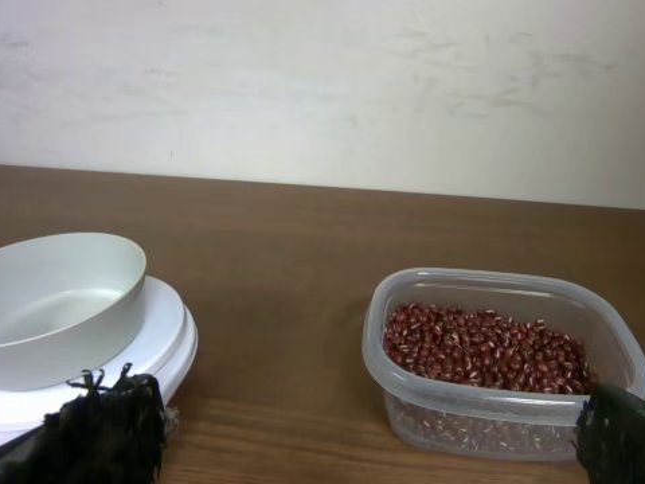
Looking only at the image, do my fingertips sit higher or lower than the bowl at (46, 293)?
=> lower
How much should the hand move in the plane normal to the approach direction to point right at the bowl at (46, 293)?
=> left 24.2 cm; down 9.4 cm
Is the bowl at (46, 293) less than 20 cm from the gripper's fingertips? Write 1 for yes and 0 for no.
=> 0
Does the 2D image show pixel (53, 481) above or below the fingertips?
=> below
